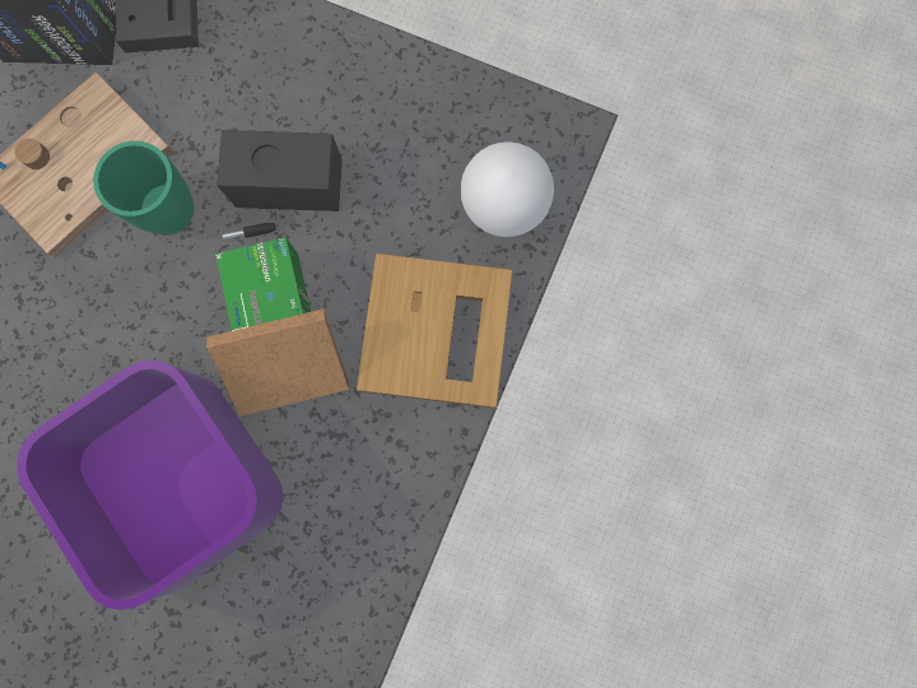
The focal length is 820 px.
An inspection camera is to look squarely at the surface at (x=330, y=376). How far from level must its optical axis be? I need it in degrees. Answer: Approximately 42°.
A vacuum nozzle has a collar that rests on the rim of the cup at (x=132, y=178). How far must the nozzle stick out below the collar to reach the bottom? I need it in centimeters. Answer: Approximately 6.7 centimeters.
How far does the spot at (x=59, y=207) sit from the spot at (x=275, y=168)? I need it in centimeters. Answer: Approximately 18.3 centimeters.
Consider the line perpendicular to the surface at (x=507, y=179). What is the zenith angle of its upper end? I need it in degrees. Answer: Approximately 7°.
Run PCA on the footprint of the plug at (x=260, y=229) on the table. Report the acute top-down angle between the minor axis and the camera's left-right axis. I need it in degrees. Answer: Approximately 80°.
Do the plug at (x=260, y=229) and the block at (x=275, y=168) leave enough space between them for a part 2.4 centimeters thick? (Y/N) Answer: N.
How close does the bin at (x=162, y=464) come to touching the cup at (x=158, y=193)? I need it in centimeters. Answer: Approximately 10.7 centimeters.
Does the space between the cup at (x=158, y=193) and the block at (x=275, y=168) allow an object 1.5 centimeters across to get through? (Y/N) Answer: Y.
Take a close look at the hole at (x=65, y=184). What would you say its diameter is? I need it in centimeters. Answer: Approximately 1.2 centimeters.
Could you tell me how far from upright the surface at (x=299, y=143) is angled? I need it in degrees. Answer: Approximately 90°.
